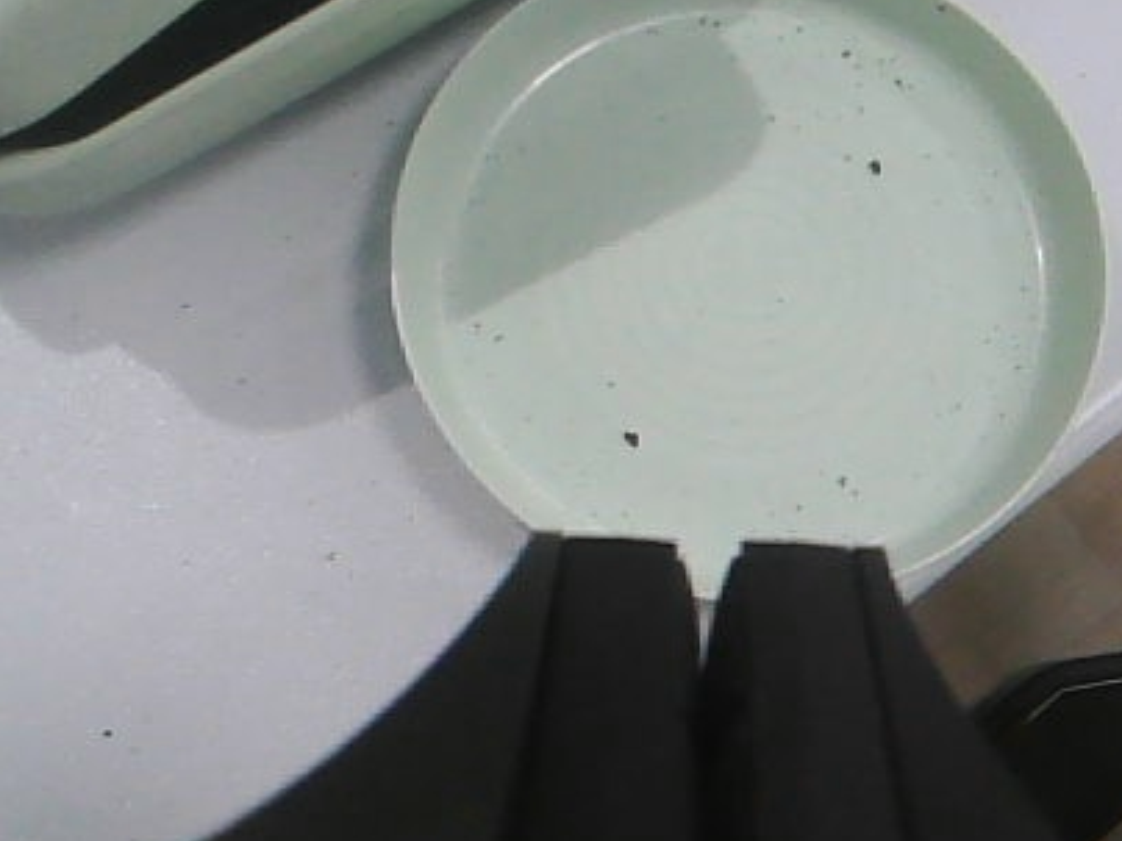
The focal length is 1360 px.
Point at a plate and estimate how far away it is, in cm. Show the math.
Position in the image: (748, 240)
Endpoints: (392, 269), (1103, 269)
Size in pixels = 1103 - 392 = 711 px
Actual size: about 18.3 cm
Depth = focal length * actual size / size in pixels = 1360 * 18.3 / 711 = 35.0 cm
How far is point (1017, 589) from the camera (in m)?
1.149
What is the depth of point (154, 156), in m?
0.327
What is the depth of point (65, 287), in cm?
35.7
